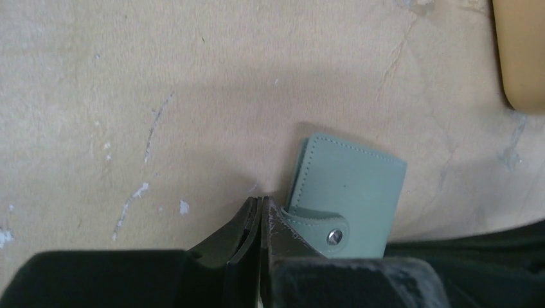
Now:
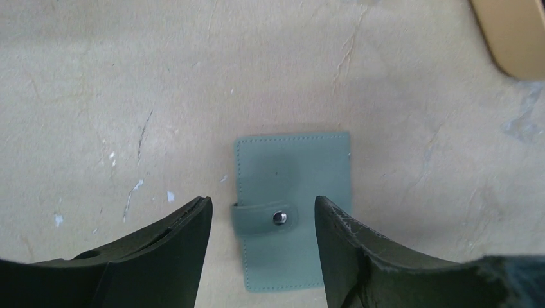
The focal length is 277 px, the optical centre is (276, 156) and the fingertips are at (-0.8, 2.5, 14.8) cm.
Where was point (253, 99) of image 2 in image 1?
[298, 94]
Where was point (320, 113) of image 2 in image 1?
[361, 121]
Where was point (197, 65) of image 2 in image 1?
[240, 42]
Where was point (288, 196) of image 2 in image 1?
[346, 213]
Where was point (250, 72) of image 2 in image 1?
[299, 63]
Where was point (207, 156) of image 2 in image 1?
[237, 159]
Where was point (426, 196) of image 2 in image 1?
[437, 215]
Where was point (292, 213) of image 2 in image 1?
[346, 233]
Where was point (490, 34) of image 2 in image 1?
[506, 67]
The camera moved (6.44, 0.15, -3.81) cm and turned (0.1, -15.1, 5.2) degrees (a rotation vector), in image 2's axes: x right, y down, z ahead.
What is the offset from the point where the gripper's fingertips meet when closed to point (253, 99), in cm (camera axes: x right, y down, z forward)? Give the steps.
Match in image 1: (298, 94)
Lens distortion: small
Corrected for the turn = (298, 94) rotated by (-0.1, 15.1, -5.2) degrees = (369, 86)
Parallax in x = 369 − 253 = 116 px
Pixels from centre = 369 − 276 = 93 px
Depth = (focal length × move right − pixels from centre × move ahead) / parallax = (277 × 6.44 − 93 × (-3.81)) / 116 = (1783.88 − (-354.33)) / 116 = 2138.21 / 116 = 18.4 cm
Right of the camera = (x − centre x) × depth / focal length = (253 − 276) × 18.4 / 277 = -1.5 cm
Down from the camera = (y − centre y) × depth / focal length = (99 − 156) × 18.4 / 277 = -3.8 cm
Offset = (right, down, depth) − fingertips = (-1.5, -3.8, 18.4) − (-0.8, 2.5, 14.8) = (-0.7, -6.3, 3.6) cm
Would closing now pinch that exact spot? no
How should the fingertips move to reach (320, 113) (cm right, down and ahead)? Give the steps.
Match in image 1: (361, 121)
Lens distortion: small
Corrected for the turn = (361, 121) rotated by (-0.1, 15.1, -5.2) degrees = (446, 105)
Parallax in x = 446 − 320 = 126 px
Pixels from centre = 446 − 276 = 170 px
Depth = (focal length × move right − pixels from centre × move ahead) / parallax = (277 × 6.44 − 170 × (-3.81)) / 126 = (1783.88 − (-647.7)) / 126 = 2431.58 / 126 = 19.3 cm
Right of the camera = (x − centre x) × depth / focal length = (320 − 276) × 19.3 / 277 = 3.1 cm
Down from the camera = (y − centre y) × depth / focal length = (113 − 156) × 19.3 / 277 = -3.0 cm
Offset = (right, down, depth) − fingertips = (3.1, -3.0, 19.3) − (-0.8, 2.5, 14.8) = (3.9, -5.5, 4.5) cm
Would closing now pinch that exact spot? no
